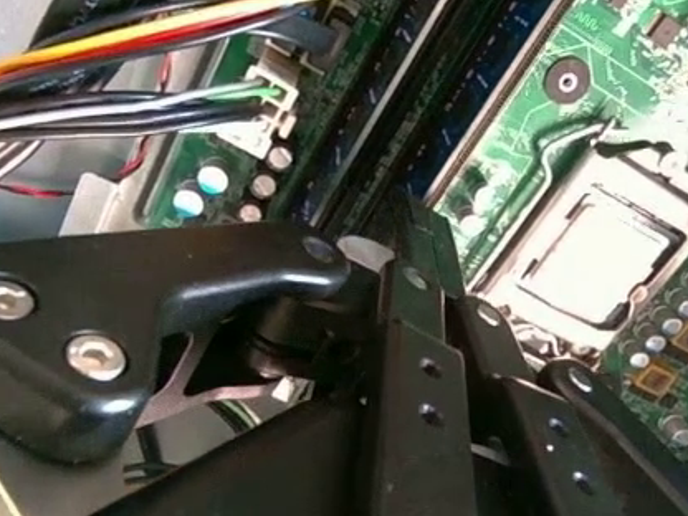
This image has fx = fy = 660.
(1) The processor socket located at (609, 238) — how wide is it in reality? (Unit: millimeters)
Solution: 55 millimeters
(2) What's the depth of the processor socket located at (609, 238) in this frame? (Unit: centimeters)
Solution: 18.5 centimeters
